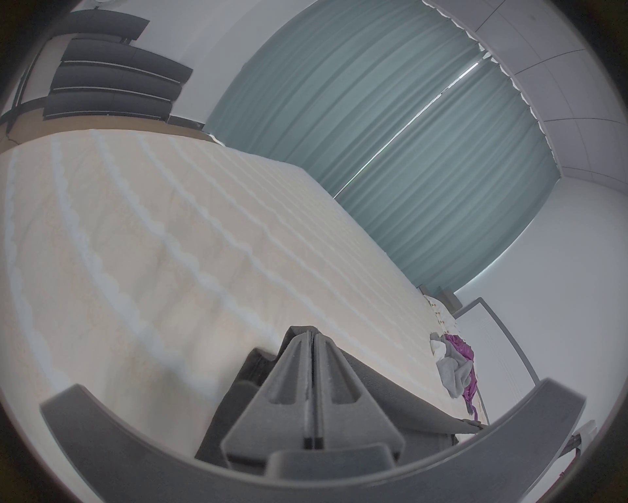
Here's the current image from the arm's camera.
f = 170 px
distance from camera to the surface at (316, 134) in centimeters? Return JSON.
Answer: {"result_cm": 130.3}
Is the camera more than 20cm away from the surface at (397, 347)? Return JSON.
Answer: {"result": true}
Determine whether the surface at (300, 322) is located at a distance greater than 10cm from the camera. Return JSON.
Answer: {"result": true}
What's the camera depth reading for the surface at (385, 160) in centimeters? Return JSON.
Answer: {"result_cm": 127.4}
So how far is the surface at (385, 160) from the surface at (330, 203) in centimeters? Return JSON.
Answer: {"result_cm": 77.4}
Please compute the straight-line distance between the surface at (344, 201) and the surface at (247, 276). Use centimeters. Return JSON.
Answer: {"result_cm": 141.5}
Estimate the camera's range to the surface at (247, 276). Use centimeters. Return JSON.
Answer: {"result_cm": 19.4}
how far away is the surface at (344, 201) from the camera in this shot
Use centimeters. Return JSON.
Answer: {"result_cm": 147.4}
